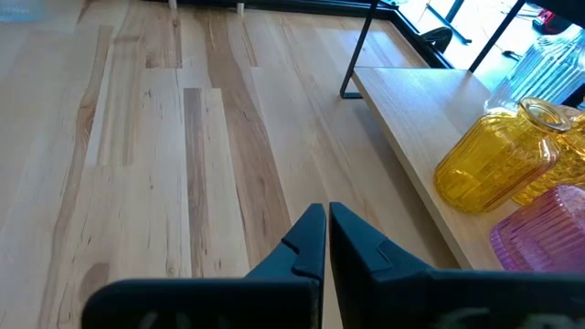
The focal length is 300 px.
Input: Suppose the planner mirrors the frame horizontally. Which side, left or right, holds the ribbed pink vase at (x=539, y=237)?
Output: left
Input: If the yellow vase at (x=568, y=172) were knocked straight sideways toward the farther of the photo's left and right edges, which edge would it head for, right or left?
Output: left
Input: Would it be wrong to say the amber-yellow vase at (x=505, y=153) is in the left half of the picture?
Output: yes
